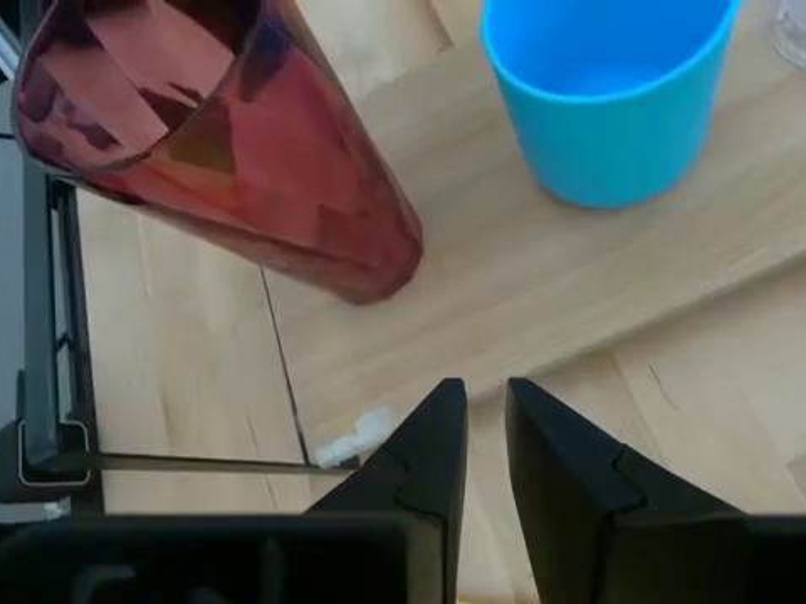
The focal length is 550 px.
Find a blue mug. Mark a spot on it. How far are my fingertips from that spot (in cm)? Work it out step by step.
Where the fingertips would meet: at (497, 400), depth ≈ 10.9 cm
Blue mug: at (607, 64), depth ≈ 26.6 cm
Ahead = object depth − fingertip depth = 26.6 − 10.9 = 15.7 cm
Right of the fingertips ≈ 6.9 cm
Down from the fingertips ≈ -13.8 cm
Distance = √(ahead² + right² + down²) = √(15.7² + 6.9² + (-13.8)²) = 22.0 cm
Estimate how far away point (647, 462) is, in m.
0.07
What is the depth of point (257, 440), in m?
0.33
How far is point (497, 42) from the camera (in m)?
0.20
